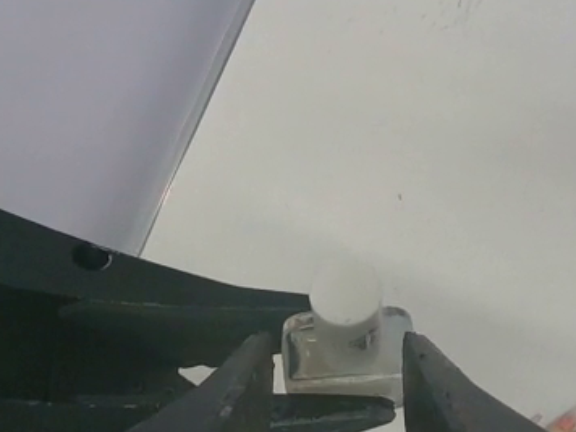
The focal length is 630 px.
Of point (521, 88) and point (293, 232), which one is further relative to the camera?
point (293, 232)

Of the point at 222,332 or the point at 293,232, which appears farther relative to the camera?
the point at 293,232

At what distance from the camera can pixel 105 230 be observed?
837mm

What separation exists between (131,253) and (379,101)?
39.2 cm

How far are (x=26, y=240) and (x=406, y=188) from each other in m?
0.49

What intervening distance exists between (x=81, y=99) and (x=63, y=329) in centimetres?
63.4

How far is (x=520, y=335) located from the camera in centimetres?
51.5

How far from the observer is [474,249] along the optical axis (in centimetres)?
55.6

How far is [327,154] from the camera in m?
0.67

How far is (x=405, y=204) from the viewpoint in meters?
0.61

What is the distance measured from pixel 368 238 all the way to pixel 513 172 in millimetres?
151

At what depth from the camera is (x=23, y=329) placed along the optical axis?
165mm

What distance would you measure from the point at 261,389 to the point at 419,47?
57.6 cm

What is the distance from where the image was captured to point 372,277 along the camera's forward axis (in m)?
0.13

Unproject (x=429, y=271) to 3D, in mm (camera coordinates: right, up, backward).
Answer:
(132, -51, -575)

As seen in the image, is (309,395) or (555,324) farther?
(555,324)

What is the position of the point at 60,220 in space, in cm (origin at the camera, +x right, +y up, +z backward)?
(-27.4, -0.7, -79.1)

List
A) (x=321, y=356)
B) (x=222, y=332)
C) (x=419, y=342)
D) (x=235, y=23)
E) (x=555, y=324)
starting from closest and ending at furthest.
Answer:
(x=419, y=342), (x=321, y=356), (x=222, y=332), (x=555, y=324), (x=235, y=23)

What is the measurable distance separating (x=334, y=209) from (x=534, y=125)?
21.1 cm

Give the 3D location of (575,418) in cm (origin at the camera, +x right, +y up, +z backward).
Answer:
(22.9, -16.0, -47.2)

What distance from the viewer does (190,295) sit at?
16.9cm

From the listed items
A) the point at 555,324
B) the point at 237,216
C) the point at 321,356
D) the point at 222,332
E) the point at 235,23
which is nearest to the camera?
the point at 321,356

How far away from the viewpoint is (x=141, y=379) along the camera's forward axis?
189 mm
